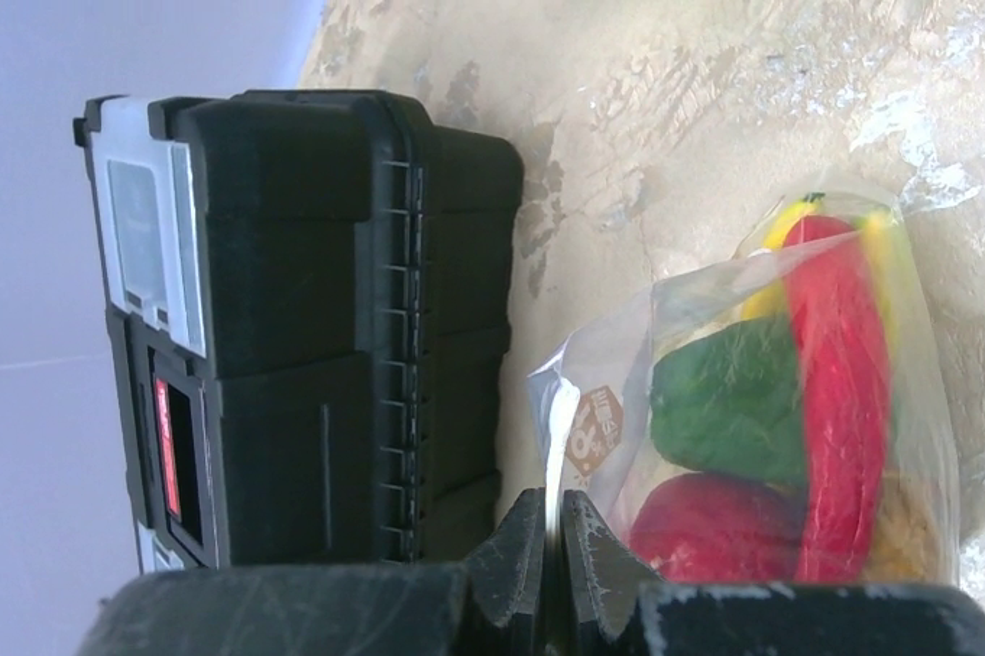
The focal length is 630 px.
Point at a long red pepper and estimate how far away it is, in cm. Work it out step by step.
Position in the image: (838, 325)
Endpoints: (804, 412), (889, 408)
Size in pixels = sqrt((889 - 804)**2 + (412 - 408)**2) = 85 px
Real size ~ 2.9 cm
Depth = focal length * real size / size in pixels = 630 * 2.9 / 85 = 21.5 cm
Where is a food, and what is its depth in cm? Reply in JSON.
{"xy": [715, 533], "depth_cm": 20.5}
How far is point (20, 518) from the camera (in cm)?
64.7
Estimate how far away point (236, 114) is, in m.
0.285
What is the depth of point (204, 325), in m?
0.304
